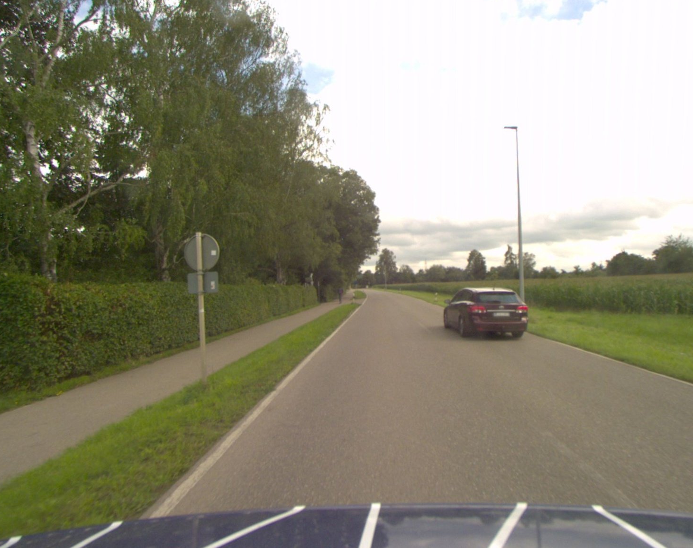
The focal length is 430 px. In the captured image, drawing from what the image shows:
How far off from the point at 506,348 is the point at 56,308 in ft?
35.8

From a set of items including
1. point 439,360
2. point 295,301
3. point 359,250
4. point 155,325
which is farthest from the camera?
point 359,250

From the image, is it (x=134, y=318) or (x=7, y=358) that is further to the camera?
(x=134, y=318)

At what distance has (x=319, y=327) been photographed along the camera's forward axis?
18.1 m

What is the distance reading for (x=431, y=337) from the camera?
13418mm

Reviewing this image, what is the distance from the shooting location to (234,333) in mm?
21398

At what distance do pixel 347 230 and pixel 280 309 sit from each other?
123ft

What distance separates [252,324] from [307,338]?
38.8 feet

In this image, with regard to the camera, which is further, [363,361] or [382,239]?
[382,239]

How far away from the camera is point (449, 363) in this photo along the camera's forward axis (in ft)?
28.6

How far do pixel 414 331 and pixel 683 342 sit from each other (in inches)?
307

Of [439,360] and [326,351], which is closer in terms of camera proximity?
[439,360]

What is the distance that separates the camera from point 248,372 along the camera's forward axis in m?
9.05

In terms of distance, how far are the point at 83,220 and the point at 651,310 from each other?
2603 cm

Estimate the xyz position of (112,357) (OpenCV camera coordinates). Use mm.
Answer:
(-6251, 2253, 12075)

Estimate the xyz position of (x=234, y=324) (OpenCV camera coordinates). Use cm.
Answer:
(-543, 253, 2176)

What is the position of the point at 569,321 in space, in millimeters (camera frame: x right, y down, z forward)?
(9304, 1996, 17210)

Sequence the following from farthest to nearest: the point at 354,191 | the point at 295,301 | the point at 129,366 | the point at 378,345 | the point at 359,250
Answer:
the point at 359,250 → the point at 354,191 → the point at 295,301 → the point at 129,366 → the point at 378,345

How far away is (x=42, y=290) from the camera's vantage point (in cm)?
1031

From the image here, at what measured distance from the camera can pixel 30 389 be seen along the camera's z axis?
9.54 meters

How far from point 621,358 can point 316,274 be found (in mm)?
50051

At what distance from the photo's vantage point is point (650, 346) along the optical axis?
35.8 feet

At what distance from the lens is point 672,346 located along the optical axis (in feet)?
35.5
